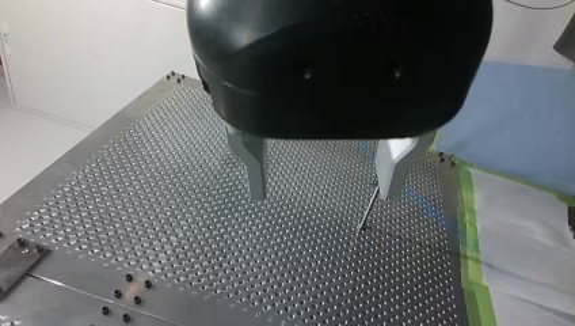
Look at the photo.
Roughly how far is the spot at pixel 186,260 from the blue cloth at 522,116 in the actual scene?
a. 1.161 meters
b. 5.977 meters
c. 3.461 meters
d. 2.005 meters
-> a
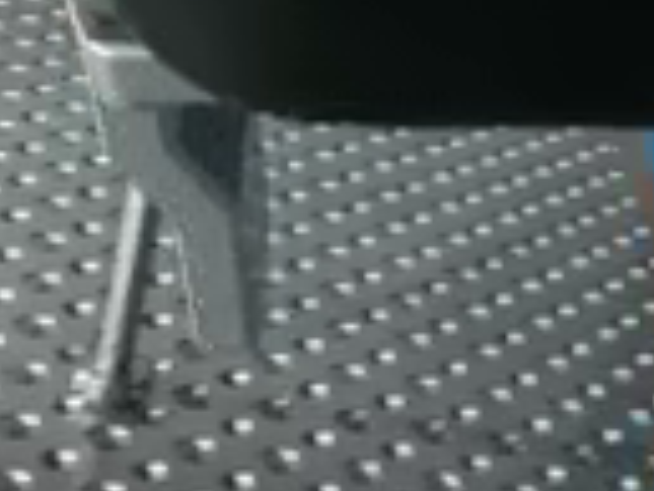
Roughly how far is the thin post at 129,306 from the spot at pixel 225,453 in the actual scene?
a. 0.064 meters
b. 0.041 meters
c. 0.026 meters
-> b
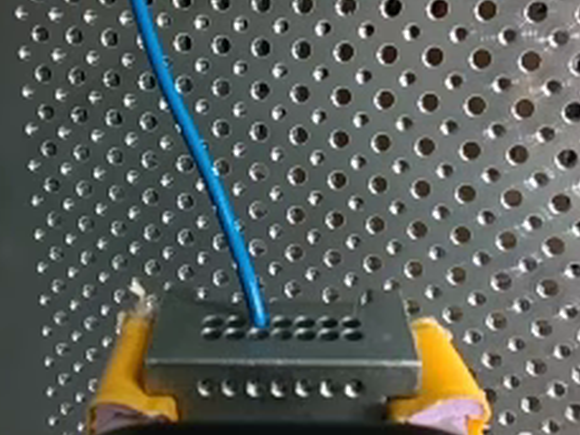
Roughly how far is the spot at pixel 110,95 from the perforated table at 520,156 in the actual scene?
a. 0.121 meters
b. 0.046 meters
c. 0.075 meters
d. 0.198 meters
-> d
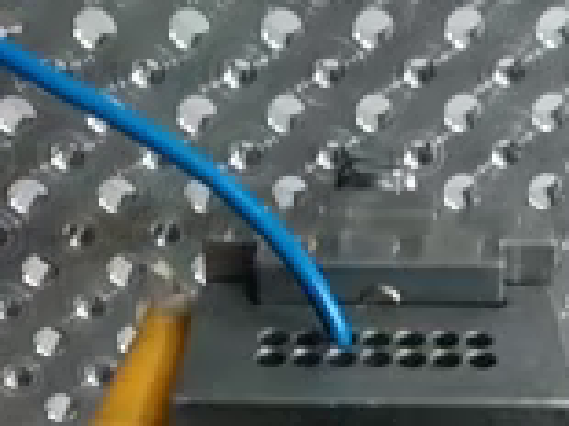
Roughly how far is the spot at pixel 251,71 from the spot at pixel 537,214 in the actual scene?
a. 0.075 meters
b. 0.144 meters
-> a
